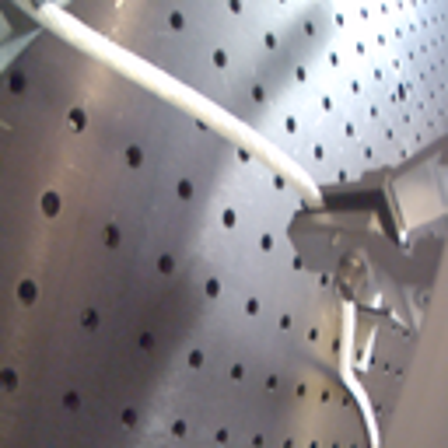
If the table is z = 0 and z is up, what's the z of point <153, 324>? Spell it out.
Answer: Zero inches
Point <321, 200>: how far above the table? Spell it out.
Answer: Two inches
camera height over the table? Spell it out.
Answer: Five inches
